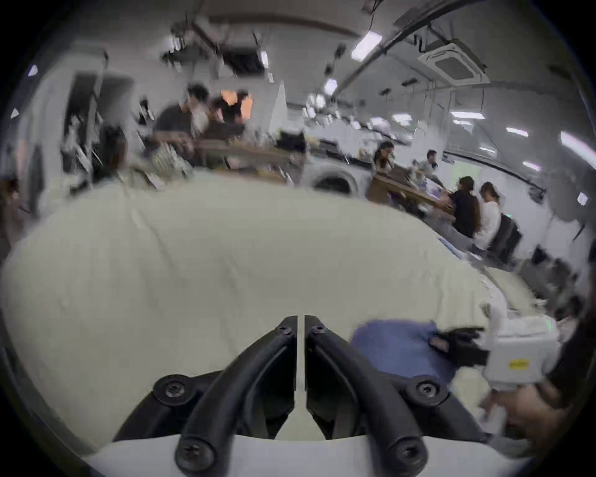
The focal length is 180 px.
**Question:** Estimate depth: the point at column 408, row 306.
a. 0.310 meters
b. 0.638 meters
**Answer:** a. 0.310 meters

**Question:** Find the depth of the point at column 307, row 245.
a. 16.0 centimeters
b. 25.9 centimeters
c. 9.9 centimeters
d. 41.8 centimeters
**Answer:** d. 41.8 centimeters

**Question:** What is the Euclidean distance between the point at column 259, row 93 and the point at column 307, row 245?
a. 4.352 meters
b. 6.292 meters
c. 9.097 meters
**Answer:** b. 6.292 meters

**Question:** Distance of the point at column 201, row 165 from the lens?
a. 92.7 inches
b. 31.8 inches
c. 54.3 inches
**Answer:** c. 54.3 inches

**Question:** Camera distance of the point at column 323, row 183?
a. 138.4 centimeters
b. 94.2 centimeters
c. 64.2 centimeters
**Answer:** a. 138.4 centimeters

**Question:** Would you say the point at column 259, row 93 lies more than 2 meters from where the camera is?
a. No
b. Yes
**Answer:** b. Yes

